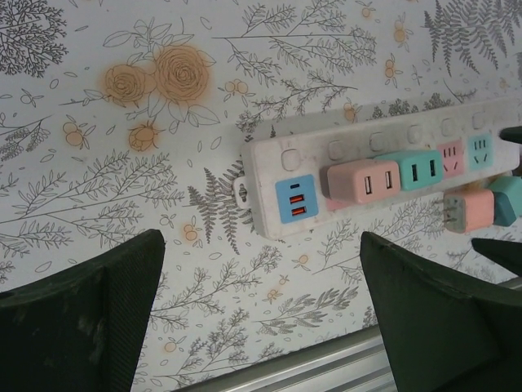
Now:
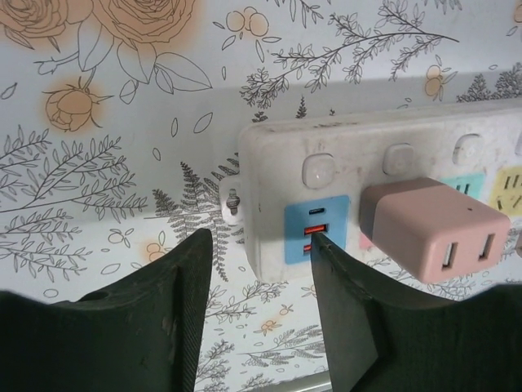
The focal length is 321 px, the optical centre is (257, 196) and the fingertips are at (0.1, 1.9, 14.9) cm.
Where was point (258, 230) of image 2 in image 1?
[261, 200]
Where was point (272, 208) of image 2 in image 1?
[267, 184]
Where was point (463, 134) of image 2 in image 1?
[372, 132]
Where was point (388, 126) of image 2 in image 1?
[326, 131]
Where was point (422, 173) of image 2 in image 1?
[353, 157]
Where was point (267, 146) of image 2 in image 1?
[259, 146]
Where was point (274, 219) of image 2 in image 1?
[270, 191]
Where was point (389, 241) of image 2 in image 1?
[337, 190]
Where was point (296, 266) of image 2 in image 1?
[289, 225]
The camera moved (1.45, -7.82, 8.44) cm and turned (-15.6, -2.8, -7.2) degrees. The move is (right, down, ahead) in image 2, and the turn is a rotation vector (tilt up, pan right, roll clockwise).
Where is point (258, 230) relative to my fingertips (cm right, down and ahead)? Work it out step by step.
In image 1: (261, 200)
Lens distortion: small
Without the rotation = (261, 200) rotated by (15.6, 2.8, 7.2) degrees = (282, 112)
Disparity in y = 112 - 230 = -118 px
Pixels from centre = 112 - 196 = -84 px
Depth = (focal length * move down - pixels from centre * move ahead) / disparity = (321 * (-7.82) - (-84) * 8.44) / (-118) = (-2510.22 - (-708.96)) / (-118) = -1801.26 / (-118) = 15.3 cm
Right of the camera = (x - centre x) * depth / focal length = (258 - 257) * 15.3 / 321 = 0.0 cm
Down from the camera = (y - centre y) * depth / focal length = (230 - 196) * 15.3 / 321 = 1.6 cm
From the fingertips = (right, down, depth) - fingertips = (0.0, 1.6, 15.3) - (0.1, 1.9, 14.9) = (-0.1, -0.3, 0.4) cm
Would closing now pinch that exact spot? yes
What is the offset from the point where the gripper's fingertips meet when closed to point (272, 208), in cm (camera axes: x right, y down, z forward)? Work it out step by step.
In image 1: (267, 184)
Lens distortion: small
Without the rotation = (267, 184) rotated by (15.6, 2.8, 7.2) degrees = (291, 96)
Disparity in y = 96 - 208 = -112 px
Pixels from centre = 96 - 196 = -100 px
Depth = (focal length * move down - pixels from centre * move ahead) / disparity = (321 * (-7.82) - (-100) * 8.44) / (-112) = (-2510.22 - (-844)) / (-112) = -1666.22 / (-112) = 14.9 cm
Right of the camera = (x - centre x) * depth / focal length = (272 - 257) * 14.9 / 321 = 0.7 cm
Down from the camera = (y - centre y) * depth / focal length = (208 - 196) * 14.9 / 321 = 0.6 cm
From the fingertips = (right, down, depth) - fingertips = (0.7, 0.6, 14.9) - (0.1, 1.9, 14.9) = (0.6, -1.3, 0.0) cm
Would closing now pinch that exact spot? maybe
